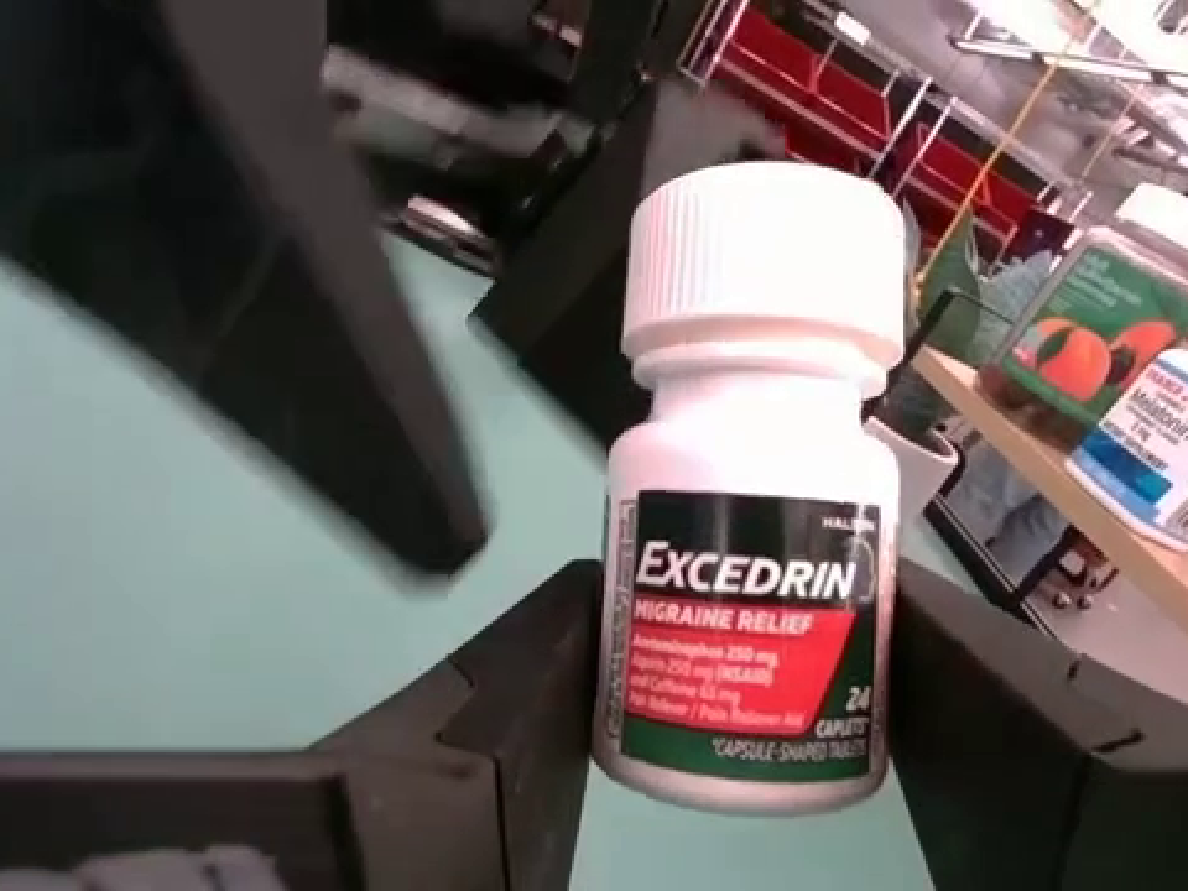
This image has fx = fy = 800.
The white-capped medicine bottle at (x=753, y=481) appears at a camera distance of 82 mm.
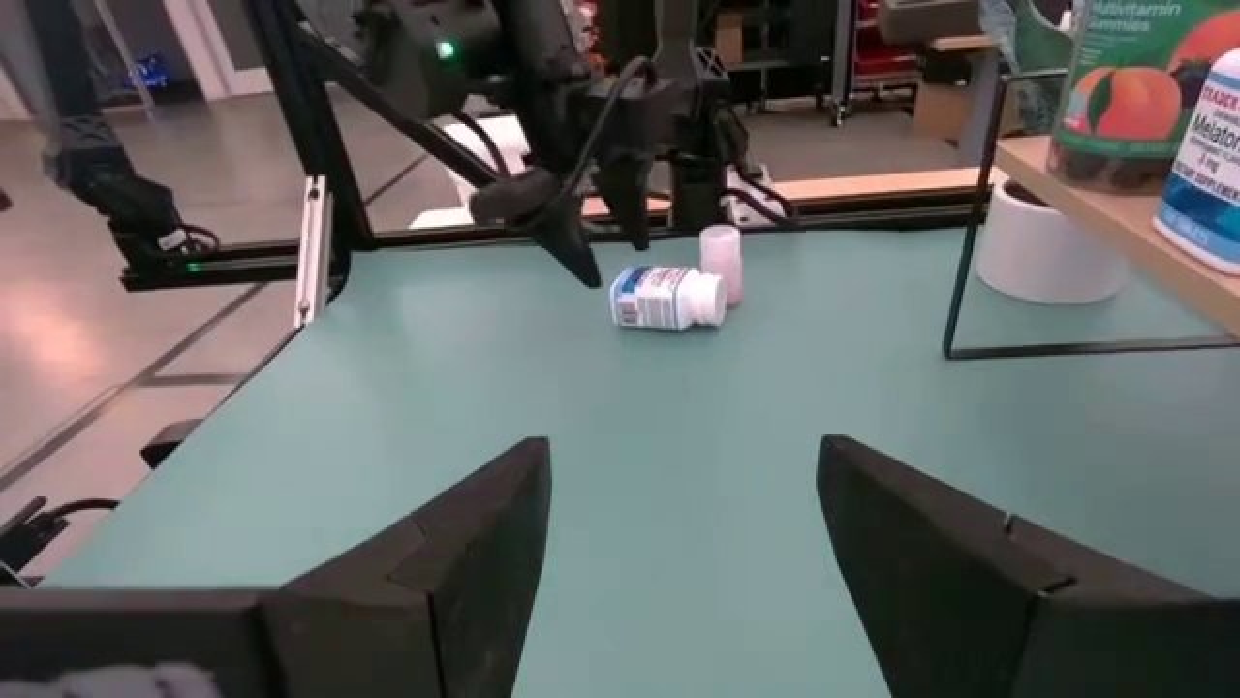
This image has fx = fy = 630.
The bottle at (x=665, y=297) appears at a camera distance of 473 mm.
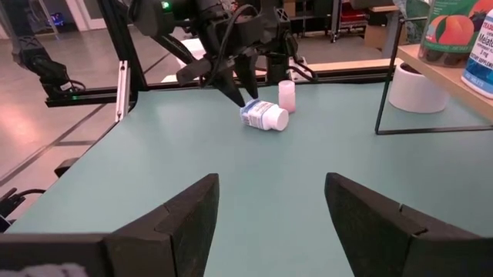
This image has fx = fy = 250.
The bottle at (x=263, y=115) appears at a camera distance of 459 mm.
